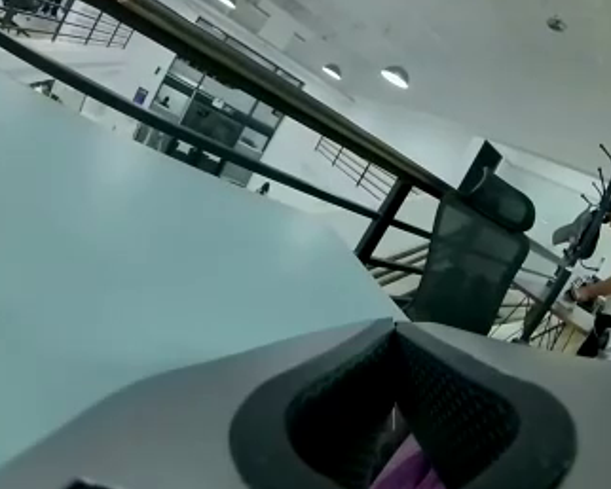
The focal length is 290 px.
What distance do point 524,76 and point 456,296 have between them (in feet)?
12.667

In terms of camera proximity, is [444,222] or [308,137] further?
[308,137]

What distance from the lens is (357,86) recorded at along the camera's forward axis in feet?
18.175

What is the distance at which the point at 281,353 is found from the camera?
95mm

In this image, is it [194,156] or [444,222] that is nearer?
[444,222]

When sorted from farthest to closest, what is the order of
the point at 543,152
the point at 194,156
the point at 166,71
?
1. the point at 194,156
2. the point at 166,71
3. the point at 543,152

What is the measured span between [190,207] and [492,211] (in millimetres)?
1021

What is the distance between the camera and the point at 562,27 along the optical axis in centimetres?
130.0

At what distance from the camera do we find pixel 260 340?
323mm

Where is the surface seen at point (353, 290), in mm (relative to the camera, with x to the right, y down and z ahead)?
(82, 84, 516)

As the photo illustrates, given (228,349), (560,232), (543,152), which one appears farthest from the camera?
(543,152)

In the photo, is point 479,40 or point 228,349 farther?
point 479,40

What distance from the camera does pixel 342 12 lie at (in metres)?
3.930

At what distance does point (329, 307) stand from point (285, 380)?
363 mm

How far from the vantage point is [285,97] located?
0.671m

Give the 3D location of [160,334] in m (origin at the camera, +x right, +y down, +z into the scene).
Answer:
(-0.131, 0.083, 0.267)

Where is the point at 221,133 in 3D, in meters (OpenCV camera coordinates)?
(-2.094, -2.504, 6.652)

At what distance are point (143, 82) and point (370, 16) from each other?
15.353 ft

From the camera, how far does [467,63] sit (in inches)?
133.30

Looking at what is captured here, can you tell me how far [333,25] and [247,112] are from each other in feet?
9.715

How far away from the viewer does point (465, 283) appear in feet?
3.257

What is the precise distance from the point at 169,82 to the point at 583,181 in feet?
27.099

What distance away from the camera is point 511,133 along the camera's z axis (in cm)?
297.3
